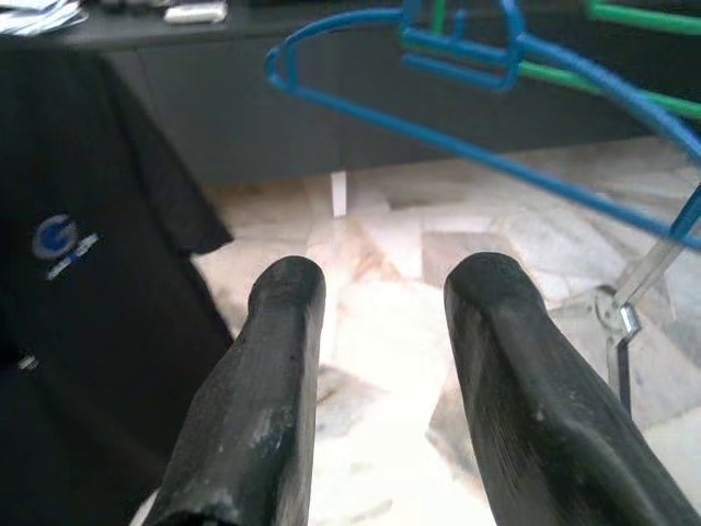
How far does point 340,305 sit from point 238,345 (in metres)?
0.939

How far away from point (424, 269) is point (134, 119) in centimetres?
82.2

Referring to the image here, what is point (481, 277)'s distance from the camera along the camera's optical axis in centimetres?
9.0

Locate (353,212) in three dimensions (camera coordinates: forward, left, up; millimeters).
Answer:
(1242, -3, 149)

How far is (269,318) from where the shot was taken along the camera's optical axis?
0.246ft

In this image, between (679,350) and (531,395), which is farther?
(679,350)

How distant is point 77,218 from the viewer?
359 millimetres

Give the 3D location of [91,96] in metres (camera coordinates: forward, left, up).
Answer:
(0.336, 0.200, 0.129)

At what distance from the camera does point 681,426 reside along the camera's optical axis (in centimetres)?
84.3

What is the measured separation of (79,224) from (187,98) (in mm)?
578

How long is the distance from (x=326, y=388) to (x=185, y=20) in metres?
0.735

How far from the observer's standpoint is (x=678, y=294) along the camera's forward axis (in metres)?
1.075

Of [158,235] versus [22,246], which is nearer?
[22,246]

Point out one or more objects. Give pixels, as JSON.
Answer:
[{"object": "blue hanger", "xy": [471, 132]}]

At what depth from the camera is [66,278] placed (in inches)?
14.37

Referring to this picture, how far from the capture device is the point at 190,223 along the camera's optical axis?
44.9 cm

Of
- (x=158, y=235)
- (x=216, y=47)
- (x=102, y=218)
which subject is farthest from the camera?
(x=216, y=47)

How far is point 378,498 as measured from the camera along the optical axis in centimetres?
73.1
